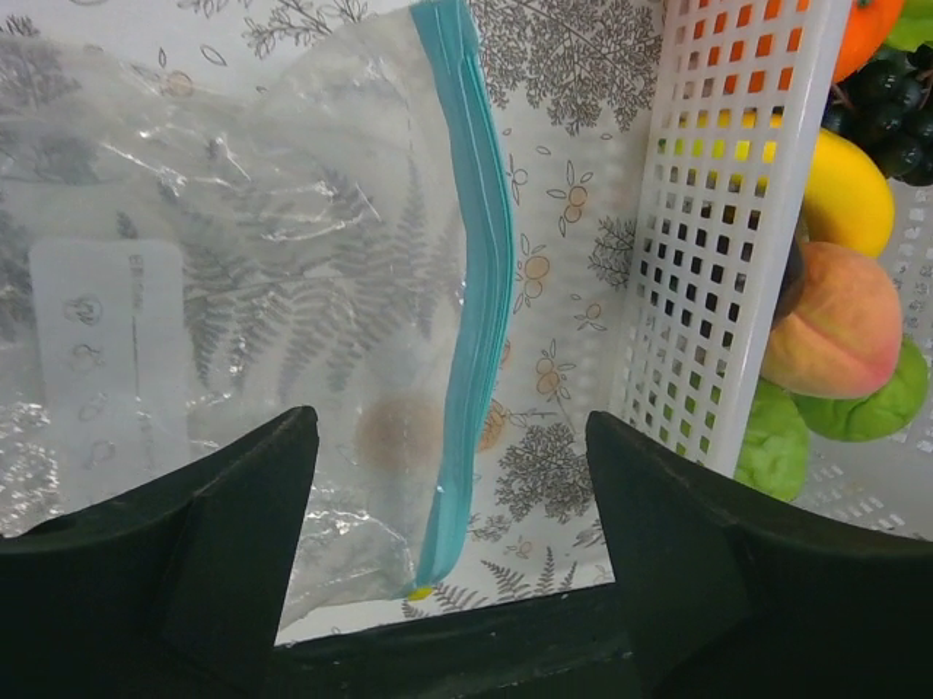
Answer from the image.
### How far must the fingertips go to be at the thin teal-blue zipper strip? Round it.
4 inches

